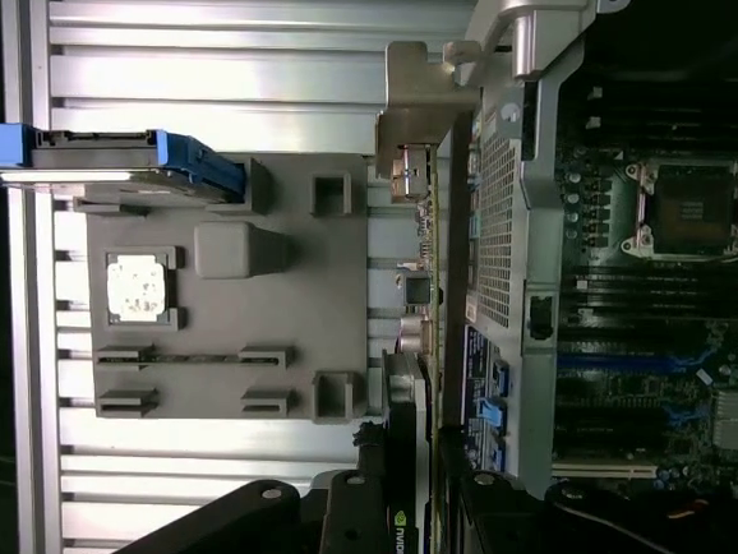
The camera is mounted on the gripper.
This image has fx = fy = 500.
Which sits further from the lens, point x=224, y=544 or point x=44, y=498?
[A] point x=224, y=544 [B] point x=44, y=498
[B] point x=44, y=498
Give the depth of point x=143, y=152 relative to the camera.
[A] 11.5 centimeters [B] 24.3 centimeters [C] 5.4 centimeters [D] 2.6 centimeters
[B] 24.3 centimeters
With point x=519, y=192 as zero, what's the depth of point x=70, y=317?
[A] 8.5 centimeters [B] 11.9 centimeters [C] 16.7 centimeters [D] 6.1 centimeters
[C] 16.7 centimeters
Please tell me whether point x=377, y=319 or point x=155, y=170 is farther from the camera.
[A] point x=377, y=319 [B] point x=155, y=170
[A] point x=377, y=319
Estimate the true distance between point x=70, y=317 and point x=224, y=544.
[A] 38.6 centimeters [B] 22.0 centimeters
[A] 38.6 centimeters
